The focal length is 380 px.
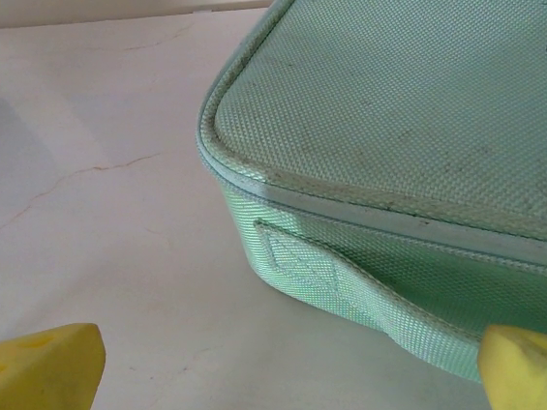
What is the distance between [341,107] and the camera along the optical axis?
0.406ft

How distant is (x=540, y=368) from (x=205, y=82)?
11.35 inches

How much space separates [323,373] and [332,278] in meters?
0.046

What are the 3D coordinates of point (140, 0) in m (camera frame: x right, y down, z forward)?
(-0.150, -0.232, 0.435)

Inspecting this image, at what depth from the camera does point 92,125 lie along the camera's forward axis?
0.299 m

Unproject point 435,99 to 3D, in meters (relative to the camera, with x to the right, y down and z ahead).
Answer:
(0.051, -0.034, 0.119)

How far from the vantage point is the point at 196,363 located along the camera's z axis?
165mm

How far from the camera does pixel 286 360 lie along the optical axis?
0.518 feet

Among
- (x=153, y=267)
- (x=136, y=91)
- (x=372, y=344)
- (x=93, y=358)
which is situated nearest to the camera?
(x=93, y=358)

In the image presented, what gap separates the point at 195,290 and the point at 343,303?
7.7 centimetres

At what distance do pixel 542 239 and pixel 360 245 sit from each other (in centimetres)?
4.7

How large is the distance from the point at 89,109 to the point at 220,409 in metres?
0.262

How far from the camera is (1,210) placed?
255mm

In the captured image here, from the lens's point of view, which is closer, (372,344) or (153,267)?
(372,344)

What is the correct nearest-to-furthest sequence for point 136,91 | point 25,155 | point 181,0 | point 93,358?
1. point 93,358
2. point 25,155
3. point 136,91
4. point 181,0

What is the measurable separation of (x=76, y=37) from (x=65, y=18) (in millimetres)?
87

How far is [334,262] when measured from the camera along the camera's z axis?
12.2 centimetres

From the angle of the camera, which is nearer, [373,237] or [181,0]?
[373,237]

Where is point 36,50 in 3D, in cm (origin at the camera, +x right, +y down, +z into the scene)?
(-25.2, -16.4, 41.0)

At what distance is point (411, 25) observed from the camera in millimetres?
148

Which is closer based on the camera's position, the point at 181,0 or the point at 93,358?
the point at 93,358

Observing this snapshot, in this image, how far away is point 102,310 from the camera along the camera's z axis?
19.1 centimetres

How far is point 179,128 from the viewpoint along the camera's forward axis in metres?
0.274
